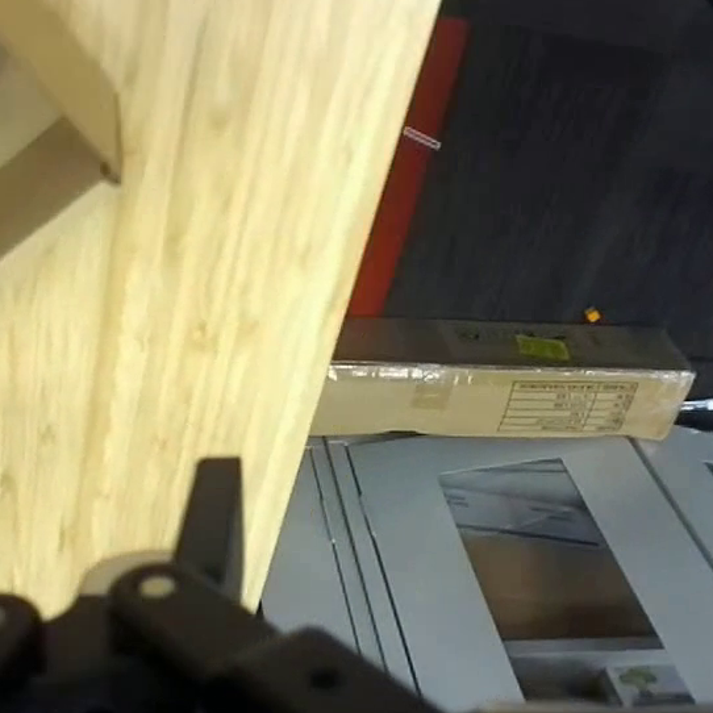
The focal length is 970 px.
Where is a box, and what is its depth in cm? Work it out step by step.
Position in the image: (433, 376)
Endpoints: (502, 435), (503, 323)
Size in pixels = √((503 − 502)² + (435 − 323)²) = 112 px
Actual size ≈ 17.2 cm
Depth = focal length × actual size ÷ size in pixels = 970 × 17.2 ÷ 112 = 149.0 cm
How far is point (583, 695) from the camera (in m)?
1.189
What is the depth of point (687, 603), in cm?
129.5
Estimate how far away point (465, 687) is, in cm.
117.7
